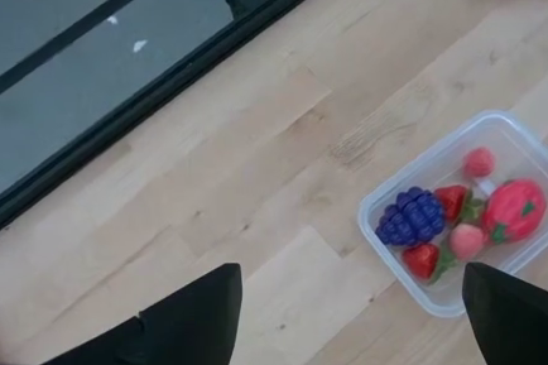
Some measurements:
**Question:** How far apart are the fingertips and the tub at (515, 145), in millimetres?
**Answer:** 330

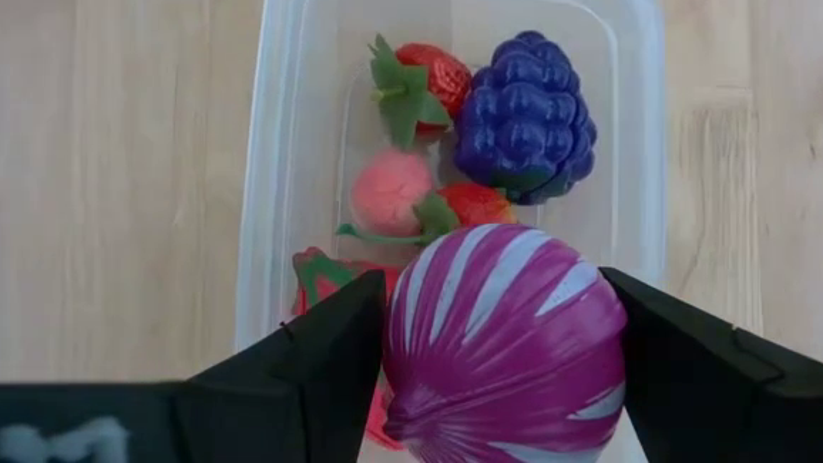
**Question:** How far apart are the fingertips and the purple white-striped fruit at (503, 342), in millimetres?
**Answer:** 31

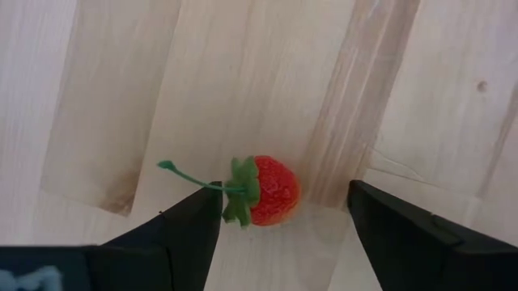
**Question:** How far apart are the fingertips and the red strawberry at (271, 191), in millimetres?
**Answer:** 16

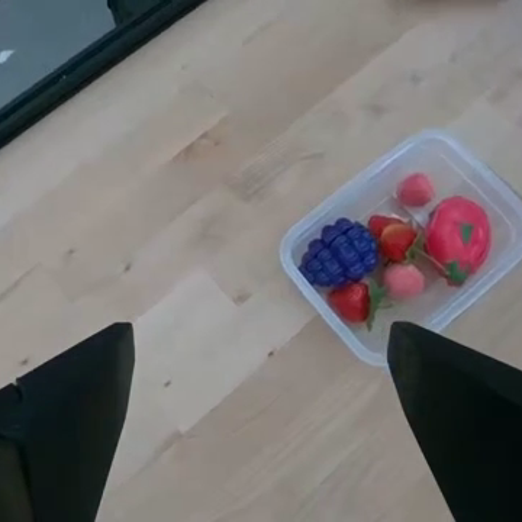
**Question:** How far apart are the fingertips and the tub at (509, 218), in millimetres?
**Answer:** 350

